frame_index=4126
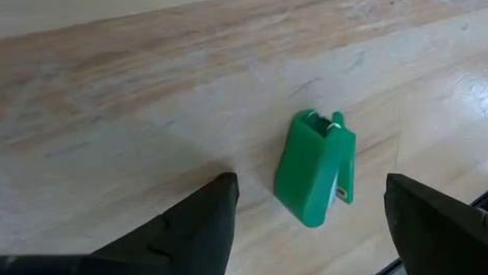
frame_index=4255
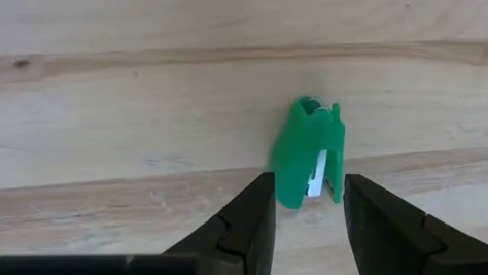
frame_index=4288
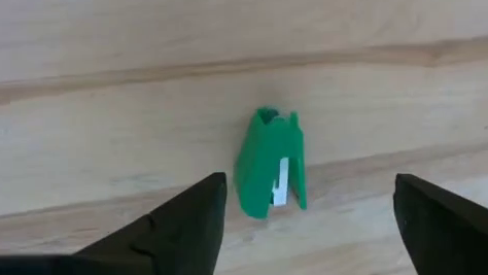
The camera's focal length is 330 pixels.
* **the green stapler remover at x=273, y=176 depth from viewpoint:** 12.1 cm
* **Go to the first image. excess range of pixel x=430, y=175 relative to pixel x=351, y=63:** 6.8 cm
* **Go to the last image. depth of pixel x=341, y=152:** 14.1 cm
